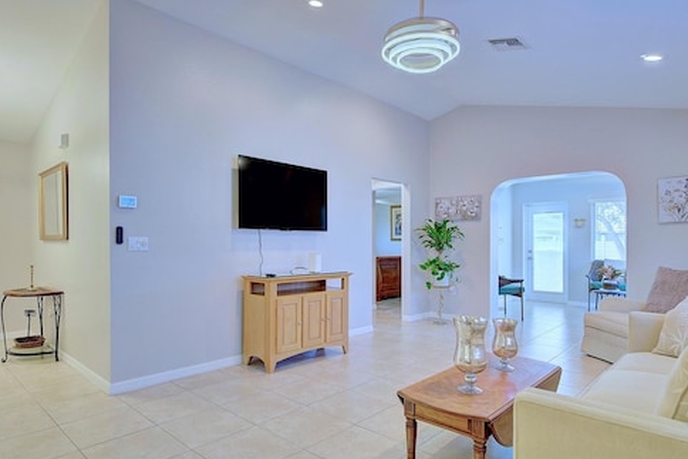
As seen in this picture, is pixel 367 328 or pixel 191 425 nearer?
pixel 191 425

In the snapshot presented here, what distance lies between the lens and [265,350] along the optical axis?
3.90 m

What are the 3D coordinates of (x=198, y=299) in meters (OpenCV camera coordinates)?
(-1.34, 0.64, 3.81)

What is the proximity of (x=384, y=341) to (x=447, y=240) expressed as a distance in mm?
2098

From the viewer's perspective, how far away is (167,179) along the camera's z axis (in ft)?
11.9

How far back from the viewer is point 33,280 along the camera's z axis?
5073 millimetres

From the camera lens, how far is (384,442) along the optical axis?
2530 mm

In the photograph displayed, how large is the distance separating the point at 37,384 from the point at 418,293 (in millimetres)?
5013

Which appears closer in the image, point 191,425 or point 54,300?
point 191,425

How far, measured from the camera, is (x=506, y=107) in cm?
619

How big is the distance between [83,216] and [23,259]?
240cm

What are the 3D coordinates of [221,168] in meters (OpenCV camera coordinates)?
(-1.19, -0.58, 4.03)

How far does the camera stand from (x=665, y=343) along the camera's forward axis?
2998mm

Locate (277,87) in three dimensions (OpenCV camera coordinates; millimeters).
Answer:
(-726, -1525, 4601)

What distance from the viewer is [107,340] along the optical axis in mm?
3272

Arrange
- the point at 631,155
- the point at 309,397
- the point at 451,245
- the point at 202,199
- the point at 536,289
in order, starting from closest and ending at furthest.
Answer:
the point at 309,397
the point at 202,199
the point at 631,155
the point at 451,245
the point at 536,289

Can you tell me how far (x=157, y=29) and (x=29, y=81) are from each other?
178 cm

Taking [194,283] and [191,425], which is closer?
[191,425]

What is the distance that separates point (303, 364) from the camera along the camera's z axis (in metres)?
4.18

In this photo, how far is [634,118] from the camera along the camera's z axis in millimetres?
5242

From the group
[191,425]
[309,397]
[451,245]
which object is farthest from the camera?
[451,245]

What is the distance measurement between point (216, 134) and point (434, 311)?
4.52m

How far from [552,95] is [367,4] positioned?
2.92 m
